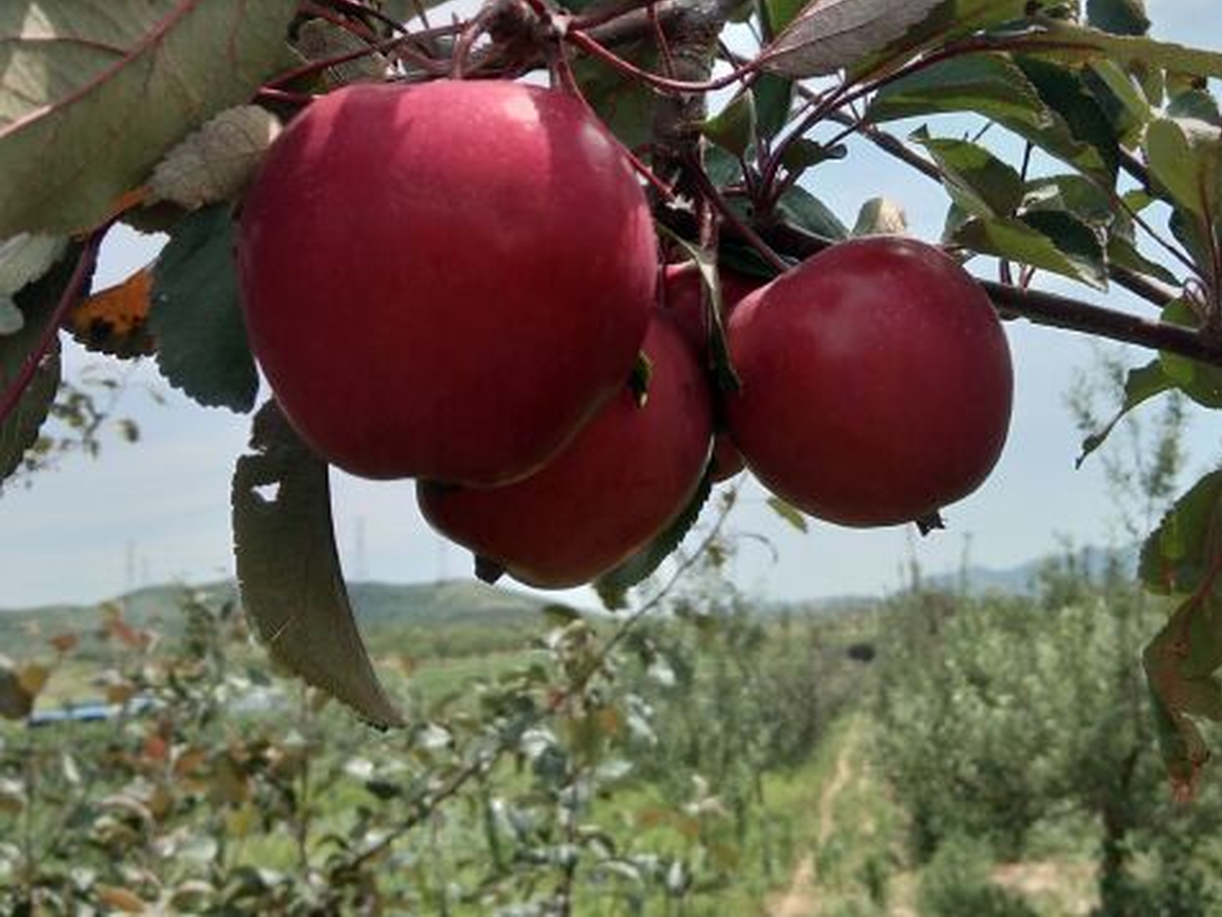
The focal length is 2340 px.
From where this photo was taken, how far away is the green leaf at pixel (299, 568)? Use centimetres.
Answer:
51.5 centimetres
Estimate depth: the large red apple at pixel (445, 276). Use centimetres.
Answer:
43.5 centimetres
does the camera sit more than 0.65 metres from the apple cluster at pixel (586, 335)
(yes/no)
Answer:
no
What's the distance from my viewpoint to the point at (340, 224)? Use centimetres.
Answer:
43.7 centimetres
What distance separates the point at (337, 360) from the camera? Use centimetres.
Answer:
44.1 centimetres
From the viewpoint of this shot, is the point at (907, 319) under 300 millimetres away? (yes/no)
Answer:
no
